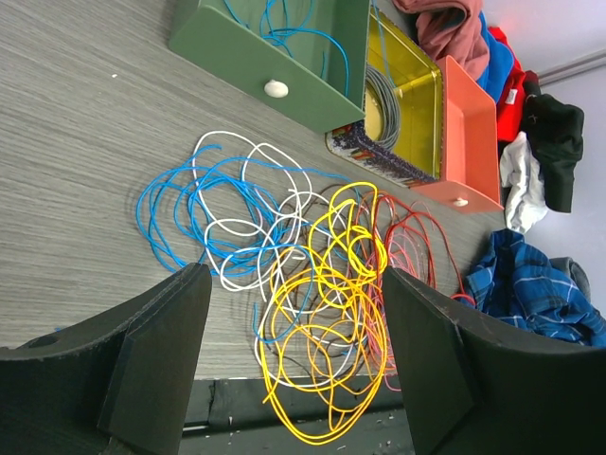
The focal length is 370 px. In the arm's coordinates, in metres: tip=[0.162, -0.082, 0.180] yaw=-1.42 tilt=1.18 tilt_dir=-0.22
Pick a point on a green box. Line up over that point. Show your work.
Green box: pixel (230, 49)
Where the gripper would land: (141, 281)
Gap right in the image ≈ 0.041 m
Gap up in the image ≈ 0.184 m
Image right, in the arm's axes = (cos(yaw), sin(yaw)) = (cos(-1.42), sin(-1.42)) = (0.150, -0.989)
Image up, in the arm's axes = (-sin(yaw), cos(yaw)) = (0.989, 0.150)
Move = gap right · image right + gap up · image up = 0.041 · (0.150, -0.989) + 0.184 · (0.989, 0.150) = (0.188, -0.013) m
Goal = tip + move = (0.162, -0.082) + (0.188, -0.013) = (0.350, -0.095) m
Length of the move = √(0.188² + (-0.013)²) = 0.188 m
Lined up to begin with (within 0.02 m)? 0.188 ≥ 0.02, so no
